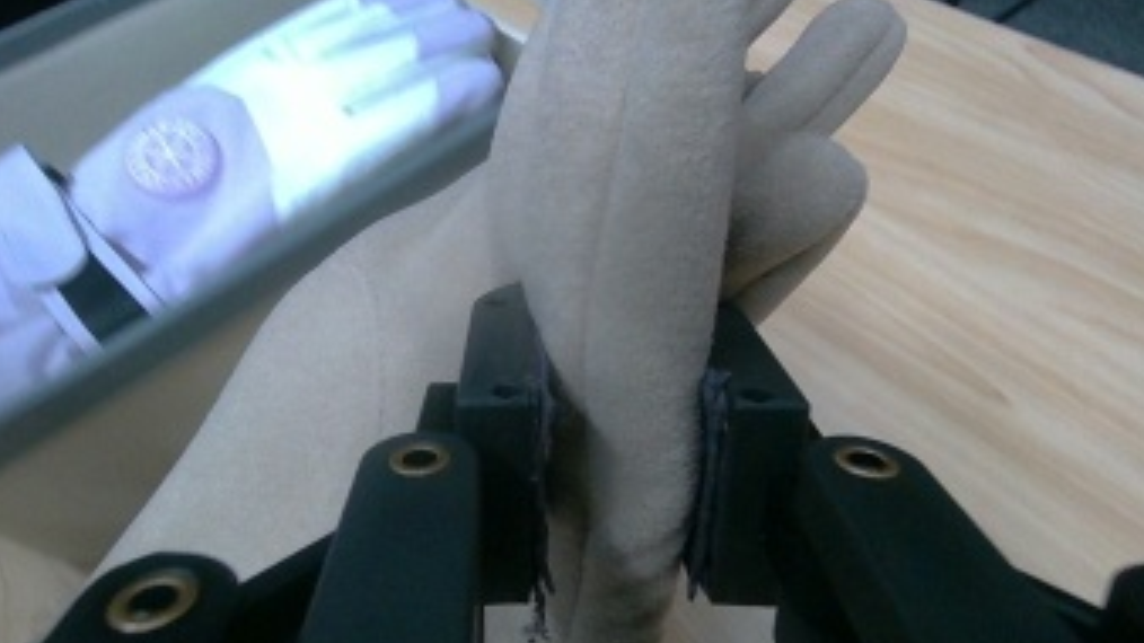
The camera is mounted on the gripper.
> Jaw opening for the round pale-purple badge at [170, 153]?
My estimate is 31 millimeters.
> Find the distance between the round pale-purple badge at [170, 153] and the tan glove at [668, 157].
221 millimeters or so.
> Tell me which of the round pale-purple badge at [170, 153] and the tan glove at [668, 157] is more distant from the lens.
The round pale-purple badge is deeper.
